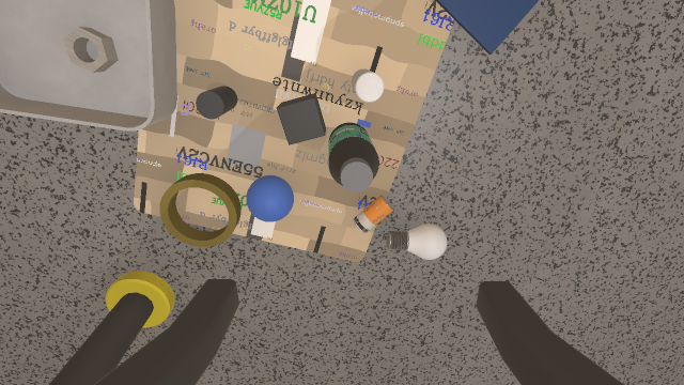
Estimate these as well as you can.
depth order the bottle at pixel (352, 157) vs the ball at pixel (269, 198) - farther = ball
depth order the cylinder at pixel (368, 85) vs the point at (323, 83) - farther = point at (323, 83)
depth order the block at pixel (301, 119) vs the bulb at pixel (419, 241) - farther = bulb
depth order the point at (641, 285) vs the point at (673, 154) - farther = point at (641, 285)
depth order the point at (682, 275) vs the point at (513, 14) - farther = point at (682, 275)
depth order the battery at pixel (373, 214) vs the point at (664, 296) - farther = point at (664, 296)
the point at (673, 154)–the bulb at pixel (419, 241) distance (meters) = 0.360
